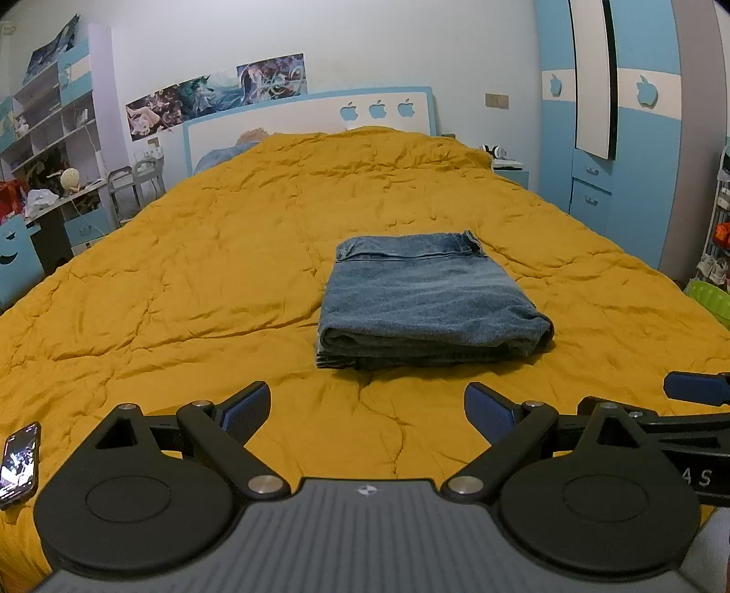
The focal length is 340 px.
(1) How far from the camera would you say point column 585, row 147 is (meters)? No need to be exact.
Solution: 1.5 m
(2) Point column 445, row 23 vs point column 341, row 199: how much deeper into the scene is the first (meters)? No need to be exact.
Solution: 0.5 m
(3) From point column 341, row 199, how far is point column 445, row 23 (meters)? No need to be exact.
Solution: 1.6 m
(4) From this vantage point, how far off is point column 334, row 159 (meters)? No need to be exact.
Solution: 1.4 m
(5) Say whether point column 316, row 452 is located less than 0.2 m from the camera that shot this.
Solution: nope
